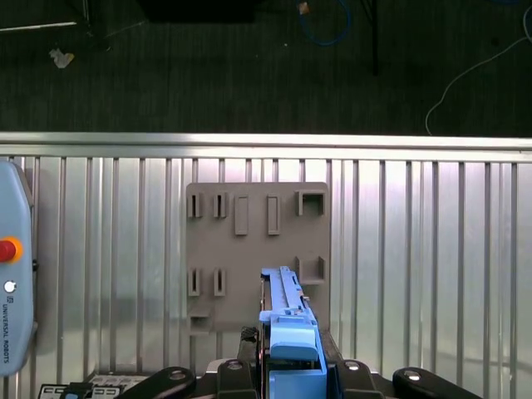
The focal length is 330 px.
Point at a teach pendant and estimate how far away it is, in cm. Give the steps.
Location: (12, 274)
Opposite edges: (18, 165), (18, 371)
Span in pixels = 371 - 165 = 206 px
Physical span ≈ 28.2 cm
Depth = focal length * physical span / span in pixels = 330 * 28.2 / 206 = 45.2 cm
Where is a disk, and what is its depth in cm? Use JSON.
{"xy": [287, 320], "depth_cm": 12.9}
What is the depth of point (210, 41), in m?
1.31
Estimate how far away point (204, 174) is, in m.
0.49
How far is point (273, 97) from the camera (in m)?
1.31
